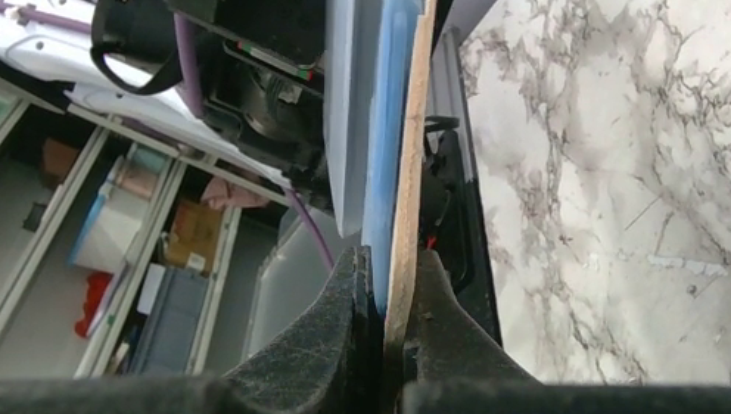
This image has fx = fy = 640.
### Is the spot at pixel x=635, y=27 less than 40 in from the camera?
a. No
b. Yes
b

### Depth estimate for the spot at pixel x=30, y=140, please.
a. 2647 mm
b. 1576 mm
a

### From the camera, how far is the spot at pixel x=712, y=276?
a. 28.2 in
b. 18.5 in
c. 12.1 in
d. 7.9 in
c

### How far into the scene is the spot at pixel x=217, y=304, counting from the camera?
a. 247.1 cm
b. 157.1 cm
a

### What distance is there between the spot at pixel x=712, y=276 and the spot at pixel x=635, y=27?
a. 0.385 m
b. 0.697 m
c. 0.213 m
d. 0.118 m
c

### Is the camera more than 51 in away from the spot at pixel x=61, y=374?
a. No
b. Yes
b

